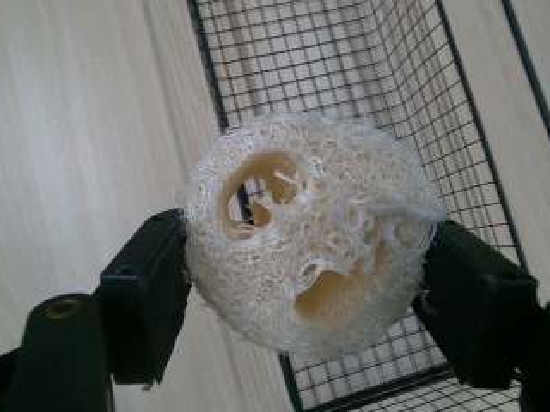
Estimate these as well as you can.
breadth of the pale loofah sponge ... 5 cm
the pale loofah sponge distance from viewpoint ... 8 cm
